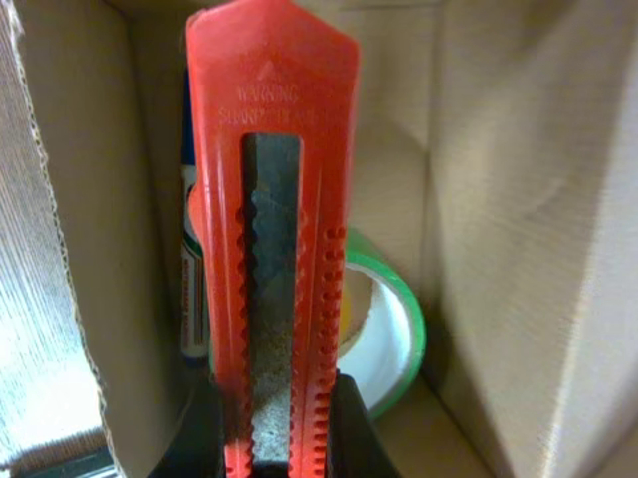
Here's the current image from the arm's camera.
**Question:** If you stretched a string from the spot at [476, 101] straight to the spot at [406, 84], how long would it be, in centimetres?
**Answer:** 4.0cm

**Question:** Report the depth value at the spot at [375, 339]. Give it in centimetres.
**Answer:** 21.9cm

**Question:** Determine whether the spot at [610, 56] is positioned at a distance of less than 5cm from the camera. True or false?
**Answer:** false

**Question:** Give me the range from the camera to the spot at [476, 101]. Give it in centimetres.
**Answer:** 17.1cm

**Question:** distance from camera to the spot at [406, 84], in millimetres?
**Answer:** 199mm

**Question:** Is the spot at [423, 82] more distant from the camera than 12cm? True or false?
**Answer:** true

